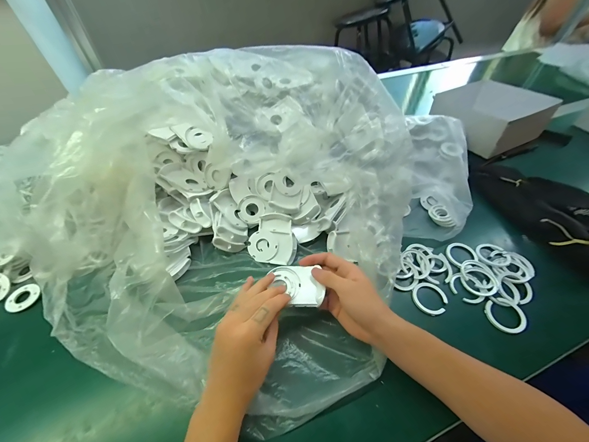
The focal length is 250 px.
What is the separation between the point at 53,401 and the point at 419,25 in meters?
2.423

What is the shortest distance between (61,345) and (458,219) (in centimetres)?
65.5

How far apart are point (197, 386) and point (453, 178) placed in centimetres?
58.9

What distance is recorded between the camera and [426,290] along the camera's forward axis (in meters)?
0.401

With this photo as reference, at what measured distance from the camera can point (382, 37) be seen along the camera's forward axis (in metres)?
1.682

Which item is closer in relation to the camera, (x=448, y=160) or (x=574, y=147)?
(x=448, y=160)

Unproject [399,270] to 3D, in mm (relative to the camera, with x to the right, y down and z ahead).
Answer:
(179, 84, 421)

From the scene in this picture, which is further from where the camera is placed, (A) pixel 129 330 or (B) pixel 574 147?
(B) pixel 574 147

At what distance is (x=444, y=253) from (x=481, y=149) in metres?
0.361

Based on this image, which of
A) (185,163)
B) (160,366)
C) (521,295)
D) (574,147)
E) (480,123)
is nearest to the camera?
(160,366)

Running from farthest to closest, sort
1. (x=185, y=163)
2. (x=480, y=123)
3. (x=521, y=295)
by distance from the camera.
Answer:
(x=480, y=123) → (x=185, y=163) → (x=521, y=295)

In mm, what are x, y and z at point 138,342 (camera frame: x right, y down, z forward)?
(-202, 157, 320)

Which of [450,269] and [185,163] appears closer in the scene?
[450,269]

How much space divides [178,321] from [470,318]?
0.437 metres

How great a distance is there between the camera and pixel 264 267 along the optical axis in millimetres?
427

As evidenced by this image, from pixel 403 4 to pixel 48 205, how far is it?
6.337ft

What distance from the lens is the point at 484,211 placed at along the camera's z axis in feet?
1.712

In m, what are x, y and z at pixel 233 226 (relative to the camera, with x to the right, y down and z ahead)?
(-0.110, 0.010, 0.450)

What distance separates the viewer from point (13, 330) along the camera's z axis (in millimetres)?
365

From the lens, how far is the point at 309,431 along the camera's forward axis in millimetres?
300

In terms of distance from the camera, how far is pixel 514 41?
158.8 cm

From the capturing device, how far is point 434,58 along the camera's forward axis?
1727mm

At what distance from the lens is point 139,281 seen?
34.2cm
